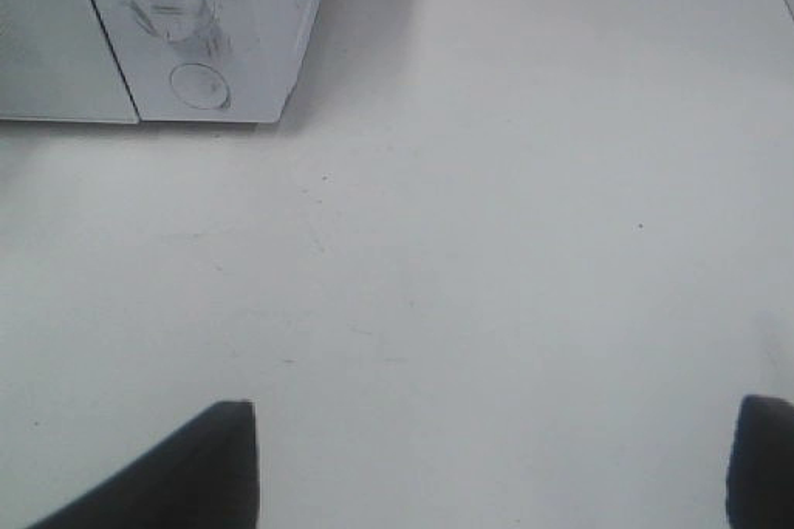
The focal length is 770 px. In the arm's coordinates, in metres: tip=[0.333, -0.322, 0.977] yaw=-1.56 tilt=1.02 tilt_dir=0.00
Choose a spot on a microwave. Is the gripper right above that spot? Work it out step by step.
Microwave: at (143, 16)
Going straight down, the gripper lands: below the image
Gap right in the image ≈ -0.188 m
Gap up in the image ≈ 0.329 m
Image right, in the arm's axes = (cos(yaw), sin(yaw)) = (cos(-1.56), sin(-1.56)) = (0.011, -1.000)
Image up, in the arm's axes = (-sin(yaw), cos(yaw)) = (1.000, 0.011)
Move = gap right × image right + gap up × image up = -0.188 × (0.011, -1.000) + 0.329 × (1.000, 0.011) = (0.327, 0.192) m
New position = tip + move = (0.333, -0.322) + (0.327, 0.192) = (0.660, -0.130) m
Distance to move = √(0.327² + 0.192²) = 0.379 m
Lined up (within 0.02 m)? 0.379 ≥ 0.02, so no
